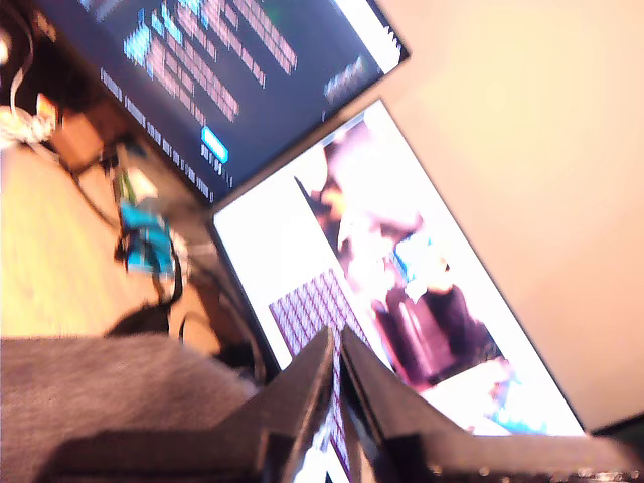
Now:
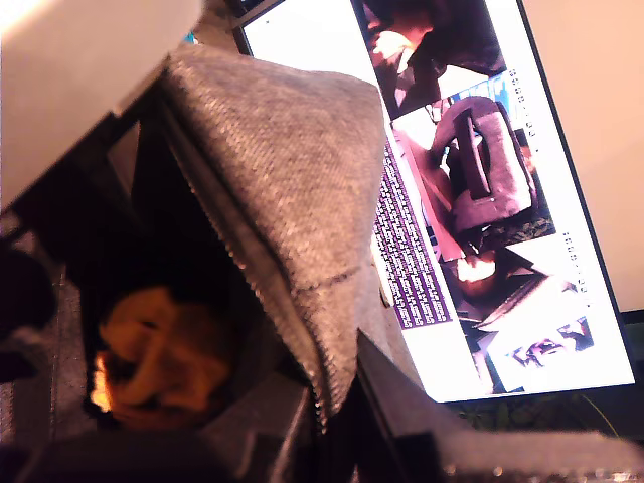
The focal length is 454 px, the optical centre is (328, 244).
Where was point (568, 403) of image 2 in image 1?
out of view
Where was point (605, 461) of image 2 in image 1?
on the gripper
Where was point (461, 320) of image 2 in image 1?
hidden
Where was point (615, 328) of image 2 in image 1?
hidden
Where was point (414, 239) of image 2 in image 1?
hidden
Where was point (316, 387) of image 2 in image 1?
moved
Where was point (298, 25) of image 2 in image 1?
[257, 210]
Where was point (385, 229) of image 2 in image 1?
hidden
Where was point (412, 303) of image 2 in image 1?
hidden
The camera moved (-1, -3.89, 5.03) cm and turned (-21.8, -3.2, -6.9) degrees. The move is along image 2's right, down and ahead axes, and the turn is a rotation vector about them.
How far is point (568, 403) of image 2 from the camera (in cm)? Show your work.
In image 1: out of view, so can't triangulate
Depth by eye ~ 52.1 cm
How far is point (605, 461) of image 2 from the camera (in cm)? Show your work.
In image 1: it moves with the camera, so can't triangulate
Depth by eye ~ 5.3 cm
